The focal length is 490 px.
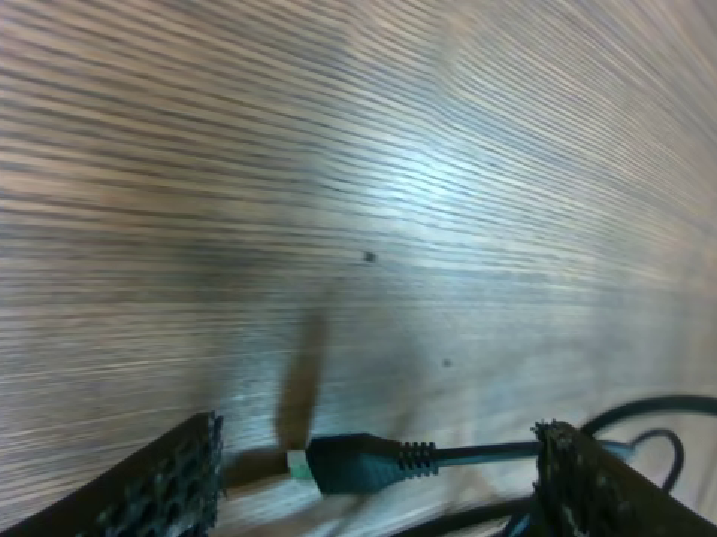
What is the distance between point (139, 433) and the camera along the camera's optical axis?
135mm

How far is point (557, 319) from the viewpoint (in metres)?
0.261

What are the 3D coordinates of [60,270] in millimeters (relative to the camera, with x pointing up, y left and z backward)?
(-1, 66, -111)

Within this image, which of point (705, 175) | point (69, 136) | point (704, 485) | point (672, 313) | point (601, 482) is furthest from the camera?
point (704, 485)

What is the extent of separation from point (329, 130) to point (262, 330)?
0.204ft

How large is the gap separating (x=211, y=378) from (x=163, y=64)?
8.4 centimetres

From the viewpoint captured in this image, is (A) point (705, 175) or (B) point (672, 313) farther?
(B) point (672, 313)

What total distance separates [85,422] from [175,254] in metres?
0.048

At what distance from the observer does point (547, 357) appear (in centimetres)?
26.9

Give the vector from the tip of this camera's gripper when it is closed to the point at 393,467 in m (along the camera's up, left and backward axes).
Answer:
(-0.035, -0.007, -0.073)

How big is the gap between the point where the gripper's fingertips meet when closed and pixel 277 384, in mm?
70

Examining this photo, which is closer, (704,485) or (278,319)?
(278,319)

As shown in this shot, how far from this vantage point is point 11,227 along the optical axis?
4.06 inches

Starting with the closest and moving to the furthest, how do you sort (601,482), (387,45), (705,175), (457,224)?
1. (601,482)
2. (387,45)
3. (457,224)
4. (705,175)

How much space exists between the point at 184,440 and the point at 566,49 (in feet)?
0.645

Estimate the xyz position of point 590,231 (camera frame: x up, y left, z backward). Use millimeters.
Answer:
(20, -124, -252)

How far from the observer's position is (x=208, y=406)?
14.5cm

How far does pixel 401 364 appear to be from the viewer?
19.2 centimetres

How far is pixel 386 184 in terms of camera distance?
0.158 meters

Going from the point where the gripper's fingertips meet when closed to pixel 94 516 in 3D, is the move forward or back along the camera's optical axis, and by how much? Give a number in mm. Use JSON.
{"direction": "back", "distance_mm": 36}

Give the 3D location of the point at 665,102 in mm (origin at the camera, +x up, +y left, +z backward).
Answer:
(92, -169, -255)

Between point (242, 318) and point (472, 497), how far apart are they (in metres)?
0.199

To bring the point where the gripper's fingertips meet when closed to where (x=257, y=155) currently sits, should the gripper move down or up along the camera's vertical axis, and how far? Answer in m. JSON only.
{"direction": "up", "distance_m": 0.064}

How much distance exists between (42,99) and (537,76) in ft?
0.536

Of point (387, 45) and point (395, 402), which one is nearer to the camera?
point (387, 45)

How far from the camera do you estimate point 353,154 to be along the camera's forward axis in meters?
0.147

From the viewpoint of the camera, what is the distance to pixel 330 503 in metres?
0.195
